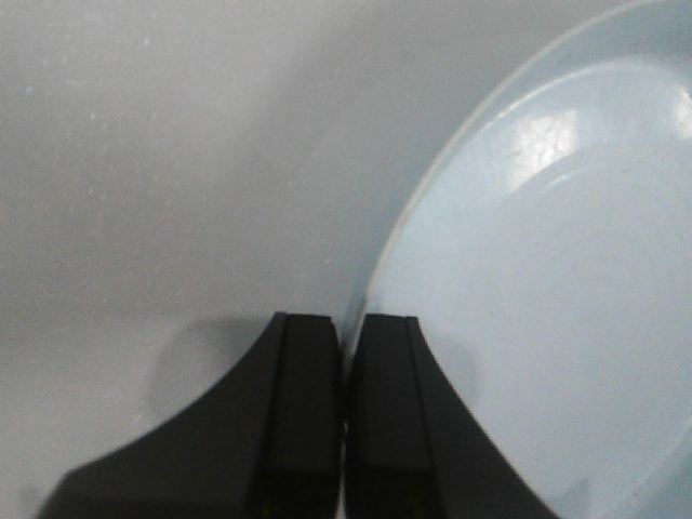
Estimate the distance between the camera and the surface at [150, 37]. In centimeters, please.
The depth is 12.4 centimetres.
Can you estimate how far the surface at [688, 476] is from the surface at [97, 314] (centimeters)?
It comes to 19.5 centimetres.
Tell which is farther away: the surface at [688, 476] or the surface at [50, 173].
The surface at [688, 476], by depth.
What's the camera's distance to the surface at [577, 374] (centimeters)?
It's 16.2 centimetres away.
